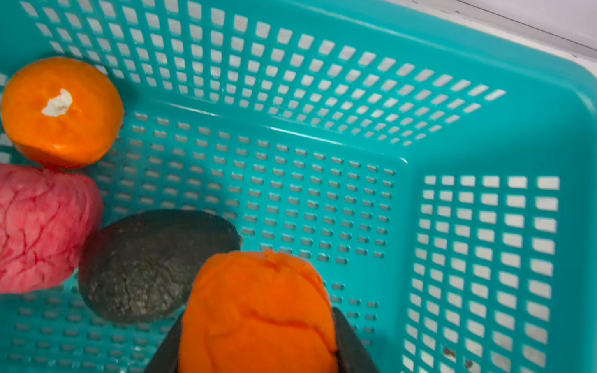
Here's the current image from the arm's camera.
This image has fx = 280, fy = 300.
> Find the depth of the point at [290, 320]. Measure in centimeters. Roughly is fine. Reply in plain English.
I'd say 7 centimetres.
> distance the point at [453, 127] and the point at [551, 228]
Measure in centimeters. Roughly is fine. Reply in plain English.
Just about 7 centimetres.
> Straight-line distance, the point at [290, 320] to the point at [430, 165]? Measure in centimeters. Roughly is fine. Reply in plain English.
Estimated: 19 centimetres.
